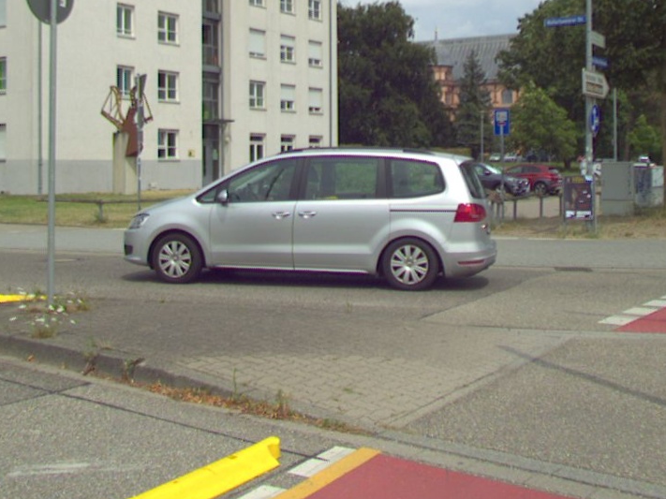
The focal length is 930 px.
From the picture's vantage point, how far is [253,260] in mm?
11239

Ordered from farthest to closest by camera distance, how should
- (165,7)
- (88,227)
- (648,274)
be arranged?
1. (165,7)
2. (88,227)
3. (648,274)

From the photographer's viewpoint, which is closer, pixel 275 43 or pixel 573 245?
pixel 573 245

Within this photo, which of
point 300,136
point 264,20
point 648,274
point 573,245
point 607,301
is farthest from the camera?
point 300,136

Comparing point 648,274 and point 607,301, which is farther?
point 648,274

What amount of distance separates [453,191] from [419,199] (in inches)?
16.4

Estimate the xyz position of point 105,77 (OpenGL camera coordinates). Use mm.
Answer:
(-9908, 7302, -39877)

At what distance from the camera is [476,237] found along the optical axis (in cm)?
1073

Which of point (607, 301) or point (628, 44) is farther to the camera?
point (628, 44)

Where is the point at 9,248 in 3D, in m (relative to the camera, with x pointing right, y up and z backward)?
(-6.32, 0.01, -18.15)

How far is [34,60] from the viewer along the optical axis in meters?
36.4

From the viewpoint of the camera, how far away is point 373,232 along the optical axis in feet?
35.9

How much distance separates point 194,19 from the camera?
4469 centimetres

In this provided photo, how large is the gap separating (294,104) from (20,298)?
140 feet

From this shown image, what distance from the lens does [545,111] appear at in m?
52.0

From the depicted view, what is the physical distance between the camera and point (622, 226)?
2146cm

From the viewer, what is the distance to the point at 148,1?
41.8 metres

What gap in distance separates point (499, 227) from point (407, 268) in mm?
1148

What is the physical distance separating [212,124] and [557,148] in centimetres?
1968

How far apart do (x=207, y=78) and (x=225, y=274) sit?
3783cm

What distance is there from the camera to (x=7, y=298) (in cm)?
1054

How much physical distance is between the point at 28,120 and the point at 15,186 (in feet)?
8.80

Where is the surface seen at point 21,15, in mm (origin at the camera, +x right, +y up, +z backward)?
(-12619, 9160, -36531)
